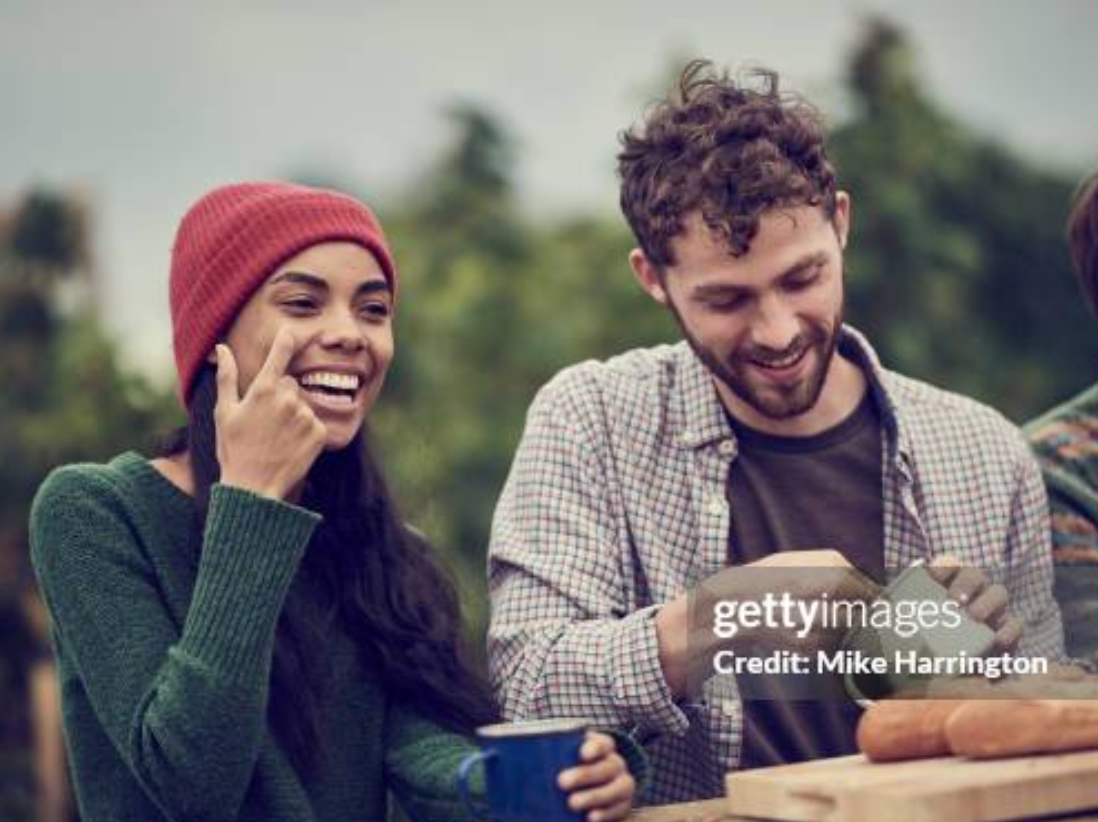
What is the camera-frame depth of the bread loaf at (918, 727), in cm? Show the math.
Opposite edges: (859, 749), (967, 702)
True span parallel to the image plane ≈ 15.8 cm
Span in pixels = √((967 - 859)² + (749 - 702)²) = 118 px
Focal length ≈ 1800 px
Depth = focal length × true span / span in pixels = 1800 × 15.8 / 118 = 241.0 cm
